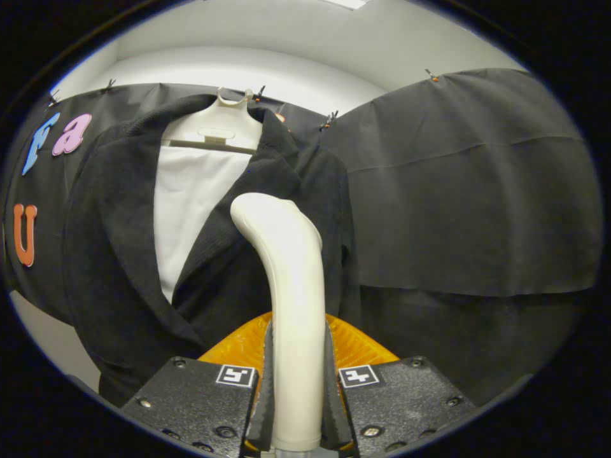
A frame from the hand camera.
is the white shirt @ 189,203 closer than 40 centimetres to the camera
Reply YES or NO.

YES

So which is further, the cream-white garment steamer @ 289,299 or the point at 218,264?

point at 218,264

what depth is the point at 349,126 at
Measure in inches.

26.6

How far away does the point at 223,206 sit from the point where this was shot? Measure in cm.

17.7

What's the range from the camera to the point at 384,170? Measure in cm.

53.2

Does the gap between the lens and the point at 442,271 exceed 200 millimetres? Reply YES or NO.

YES

